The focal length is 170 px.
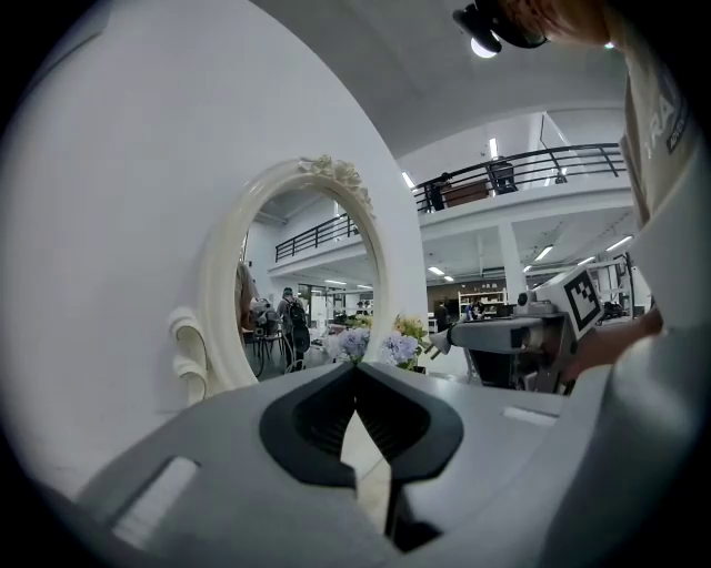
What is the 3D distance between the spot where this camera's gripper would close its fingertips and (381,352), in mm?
343

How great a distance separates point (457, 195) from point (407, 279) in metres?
3.237

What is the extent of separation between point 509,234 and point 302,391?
10.598ft

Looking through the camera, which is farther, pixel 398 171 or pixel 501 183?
pixel 501 183

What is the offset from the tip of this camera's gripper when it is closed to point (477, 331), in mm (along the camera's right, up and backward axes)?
(118, 1, -40)

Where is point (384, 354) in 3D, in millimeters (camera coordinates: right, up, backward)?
(74, -191, -412)

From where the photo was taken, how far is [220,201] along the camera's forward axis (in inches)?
8.72

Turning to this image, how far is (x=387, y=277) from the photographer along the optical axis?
1.926 feet

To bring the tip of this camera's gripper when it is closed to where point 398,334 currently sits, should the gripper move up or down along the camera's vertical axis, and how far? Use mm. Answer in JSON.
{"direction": "down", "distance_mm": 107}

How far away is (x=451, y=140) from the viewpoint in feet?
10.784

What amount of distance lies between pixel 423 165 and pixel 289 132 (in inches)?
209.94

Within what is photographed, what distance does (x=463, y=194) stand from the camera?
2.768 m

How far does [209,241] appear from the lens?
0.198m

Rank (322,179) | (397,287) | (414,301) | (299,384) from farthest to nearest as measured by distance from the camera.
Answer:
(414,301) → (397,287) → (322,179) → (299,384)

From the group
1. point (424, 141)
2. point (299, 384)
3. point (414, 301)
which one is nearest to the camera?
point (299, 384)

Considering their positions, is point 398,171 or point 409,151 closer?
point 398,171

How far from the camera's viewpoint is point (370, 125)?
2.703ft

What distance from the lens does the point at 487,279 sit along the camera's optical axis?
4.988 meters

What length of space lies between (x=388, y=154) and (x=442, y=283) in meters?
5.418

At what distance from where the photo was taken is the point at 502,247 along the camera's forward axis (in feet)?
6.919

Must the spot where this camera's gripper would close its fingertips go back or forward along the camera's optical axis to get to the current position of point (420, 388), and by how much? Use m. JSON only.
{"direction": "back", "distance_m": 0.041}

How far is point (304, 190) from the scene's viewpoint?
1.241ft

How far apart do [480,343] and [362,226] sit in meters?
0.503

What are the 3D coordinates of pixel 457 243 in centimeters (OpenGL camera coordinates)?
(212.2, 79.7, -318.4)

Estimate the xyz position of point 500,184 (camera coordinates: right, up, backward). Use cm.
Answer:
(267.1, 179.7, -227.9)

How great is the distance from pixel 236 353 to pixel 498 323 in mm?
339

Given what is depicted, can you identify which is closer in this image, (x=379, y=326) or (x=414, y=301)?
(x=379, y=326)
